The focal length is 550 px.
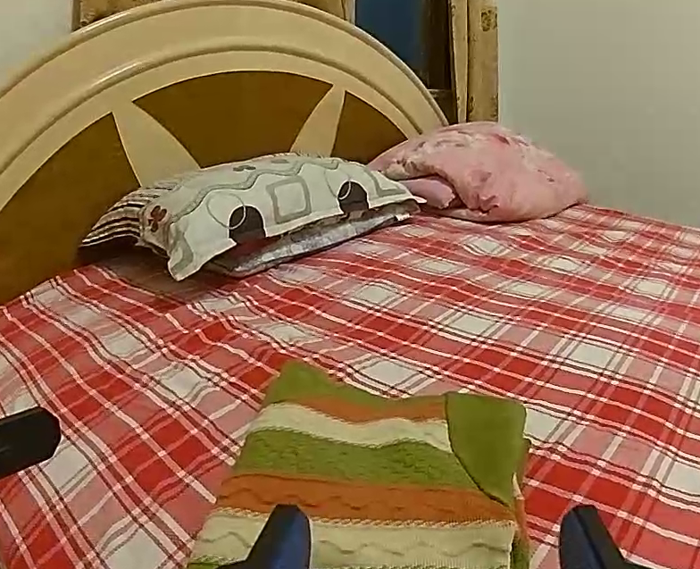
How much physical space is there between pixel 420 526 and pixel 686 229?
4.170ft

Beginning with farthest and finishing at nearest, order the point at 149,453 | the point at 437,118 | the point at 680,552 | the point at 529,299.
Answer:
1. the point at 437,118
2. the point at 529,299
3. the point at 149,453
4. the point at 680,552

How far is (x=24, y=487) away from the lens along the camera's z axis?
0.445 metres

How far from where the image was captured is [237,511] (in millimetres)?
336

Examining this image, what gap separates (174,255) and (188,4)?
629 millimetres

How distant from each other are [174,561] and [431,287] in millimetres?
567

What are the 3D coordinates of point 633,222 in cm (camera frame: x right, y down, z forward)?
(70.8, -17.7, 125.7)

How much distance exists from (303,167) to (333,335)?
17.12 inches

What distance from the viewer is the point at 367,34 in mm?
1453

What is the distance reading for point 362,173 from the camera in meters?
1.107

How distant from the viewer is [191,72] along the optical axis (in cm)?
109.7

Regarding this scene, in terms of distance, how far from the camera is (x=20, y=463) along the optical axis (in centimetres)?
15.7

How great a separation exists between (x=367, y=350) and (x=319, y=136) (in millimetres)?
915

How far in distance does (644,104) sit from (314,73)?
1239 millimetres

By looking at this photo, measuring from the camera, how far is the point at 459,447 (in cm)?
39.2

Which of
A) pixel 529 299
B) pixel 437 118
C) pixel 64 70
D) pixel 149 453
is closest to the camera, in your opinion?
pixel 149 453

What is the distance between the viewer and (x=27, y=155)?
33.72 inches

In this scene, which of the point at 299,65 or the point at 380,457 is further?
the point at 299,65

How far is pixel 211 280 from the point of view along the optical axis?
906 mm

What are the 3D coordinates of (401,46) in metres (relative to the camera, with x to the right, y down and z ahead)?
(0.145, -0.801, 1.716)

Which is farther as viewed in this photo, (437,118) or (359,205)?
(437,118)

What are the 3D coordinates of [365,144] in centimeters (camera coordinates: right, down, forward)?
(3.7, -40.6, 155.4)

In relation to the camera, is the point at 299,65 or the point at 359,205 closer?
the point at 359,205
